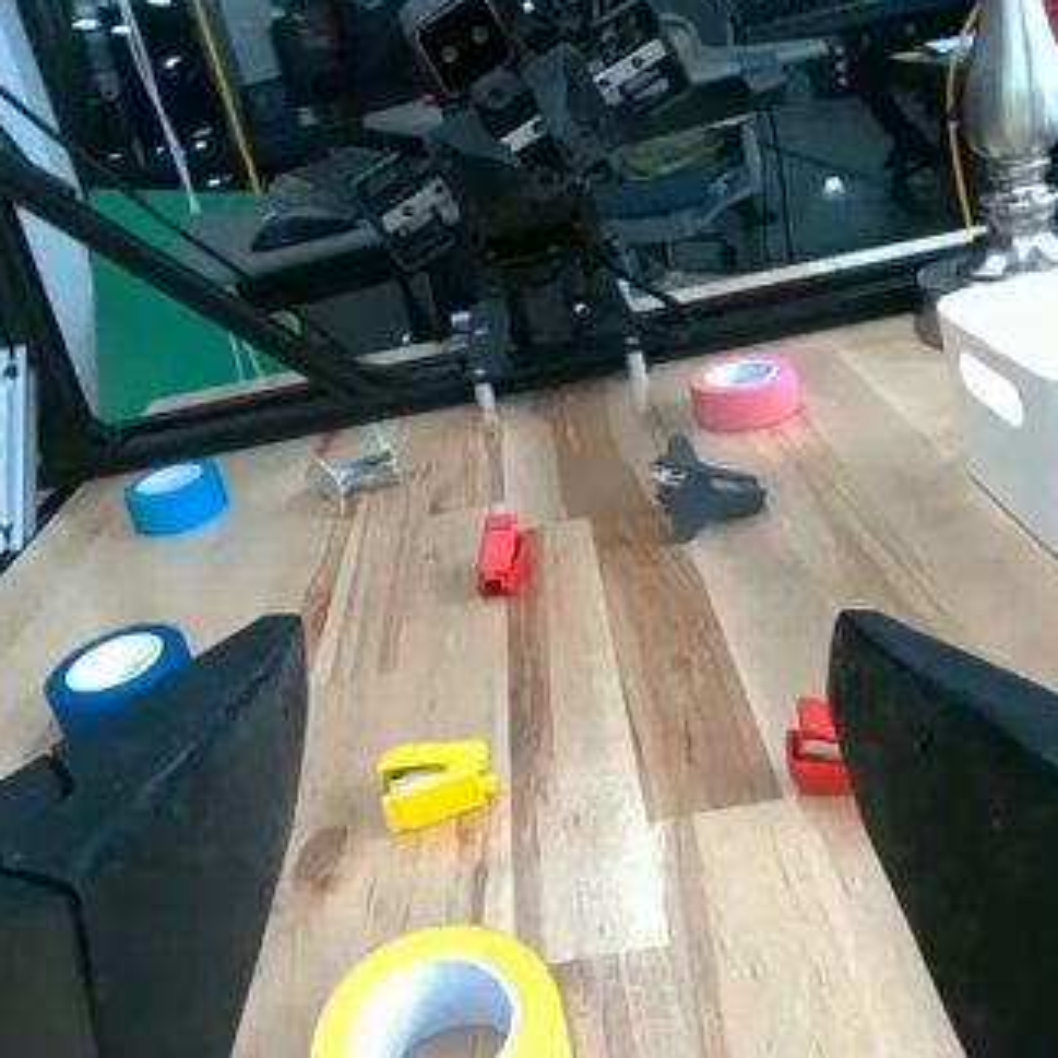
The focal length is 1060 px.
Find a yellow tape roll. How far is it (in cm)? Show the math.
Pixel: (453, 977)
Edge pixels: (332, 994), (558, 994)
Span in pixels = 558 − 332 = 226 px
Physical span ≈ 5.8 cm
Depth = focal length × physical span / span in pixels = 1060 × 5.8 / 226 = 27.2 cm
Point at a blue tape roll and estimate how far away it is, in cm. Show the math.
Pixel: (126, 663)
Edge pixels: (49, 705), (180, 639)
Span in pixels = √((180 − 49)² + (705 − 639)²) = 147 px
Physical span ≈ 6.0 cm
Depth = focal length × physical span / span in pixels = 1060 × 6.0 / 147 = 43.3 cm
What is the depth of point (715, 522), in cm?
51.6
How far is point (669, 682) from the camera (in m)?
0.41
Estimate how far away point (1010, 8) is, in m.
0.60
